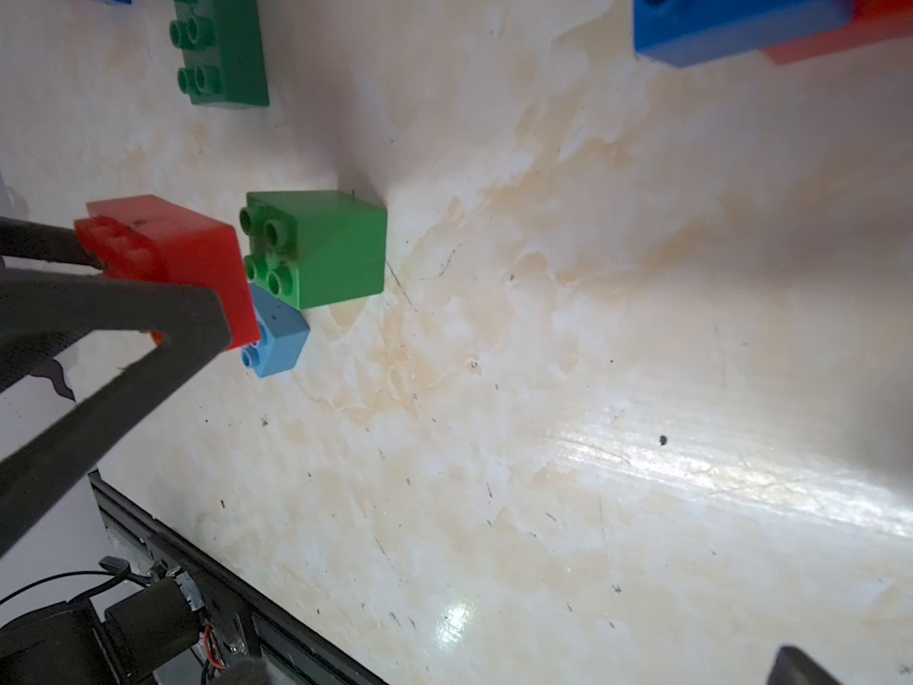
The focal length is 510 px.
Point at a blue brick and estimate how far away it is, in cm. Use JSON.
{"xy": [716, 4], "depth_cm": 8.4}
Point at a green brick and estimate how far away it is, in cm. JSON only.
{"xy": [315, 262], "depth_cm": 18.4}
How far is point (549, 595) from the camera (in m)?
0.204
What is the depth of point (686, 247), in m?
0.137
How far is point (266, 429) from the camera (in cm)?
31.2
